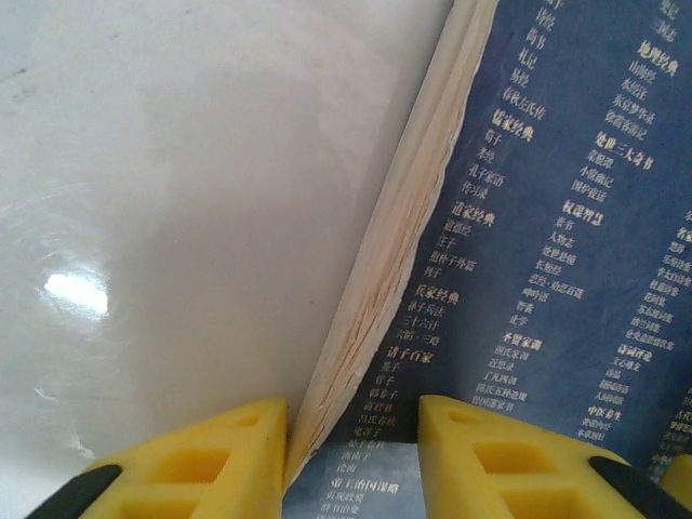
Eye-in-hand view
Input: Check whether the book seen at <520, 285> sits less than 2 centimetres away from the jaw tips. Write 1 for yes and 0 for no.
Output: 0
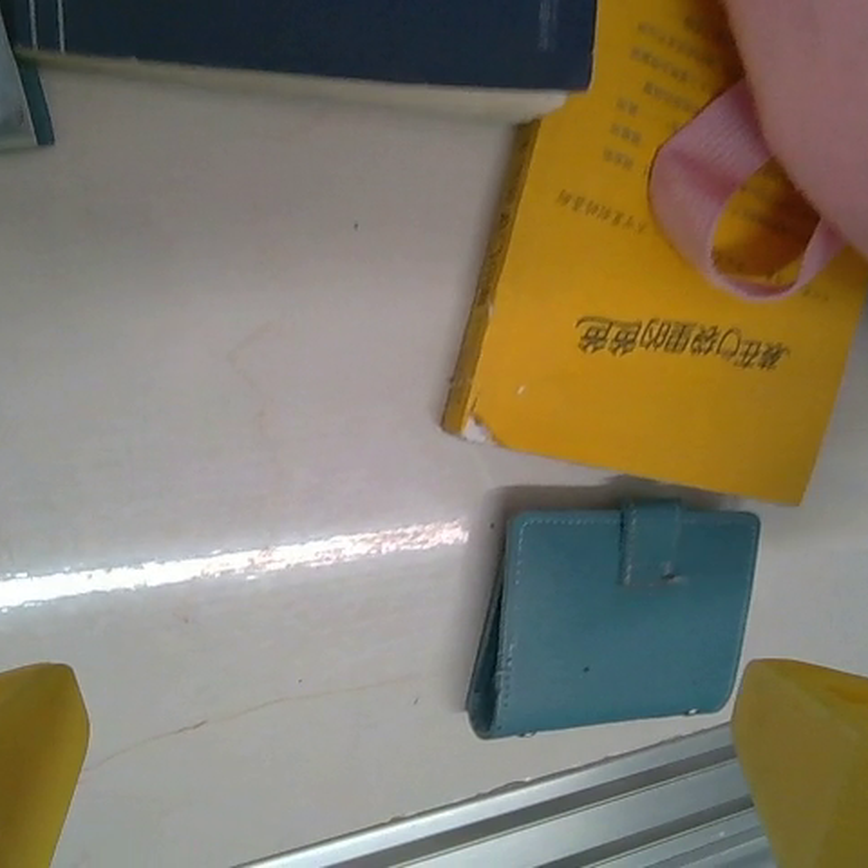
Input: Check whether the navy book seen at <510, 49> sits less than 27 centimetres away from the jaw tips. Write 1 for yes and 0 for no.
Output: 1
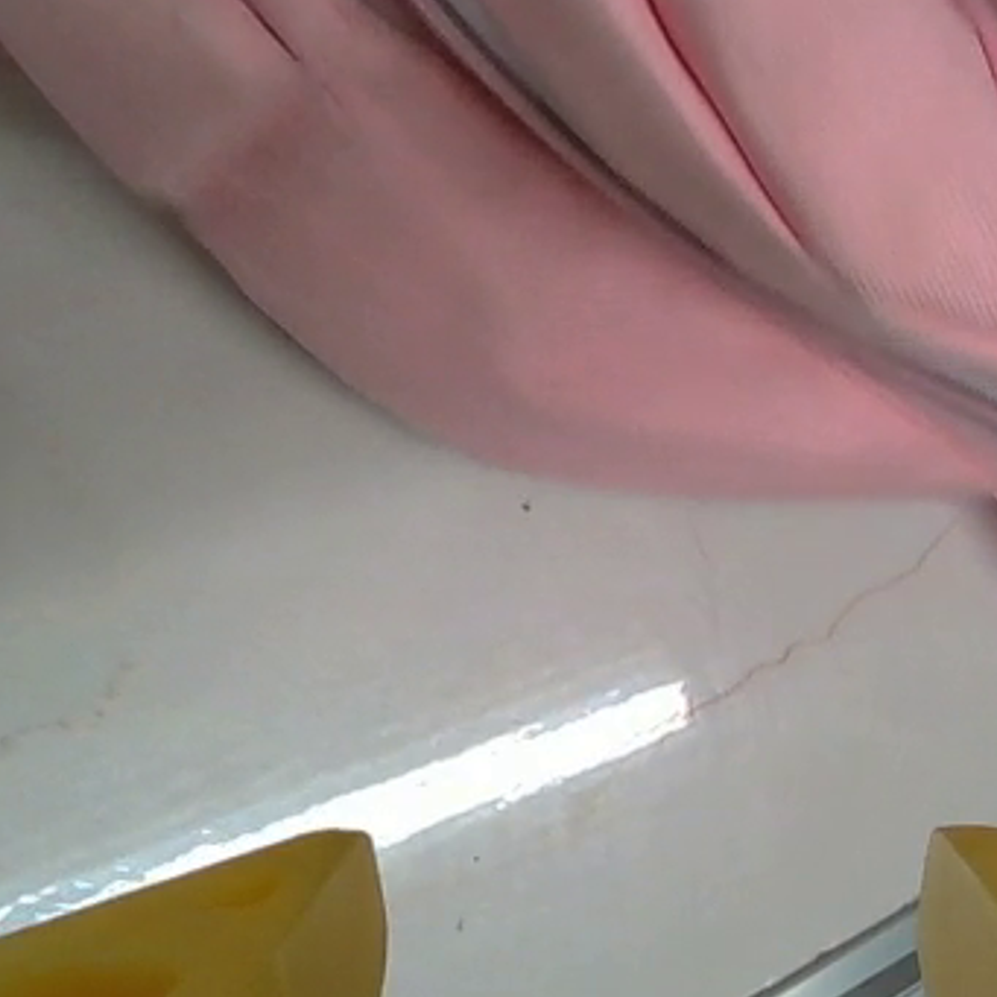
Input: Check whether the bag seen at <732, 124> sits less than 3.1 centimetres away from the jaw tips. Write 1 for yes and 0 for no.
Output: 0
